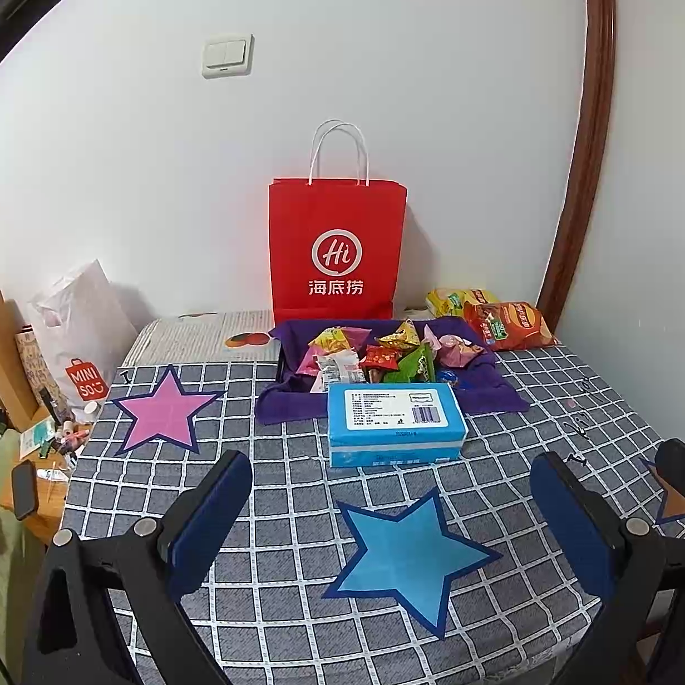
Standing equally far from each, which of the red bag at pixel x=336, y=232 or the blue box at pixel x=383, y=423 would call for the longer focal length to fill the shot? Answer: the blue box
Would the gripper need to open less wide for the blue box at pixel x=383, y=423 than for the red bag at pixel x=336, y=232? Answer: yes
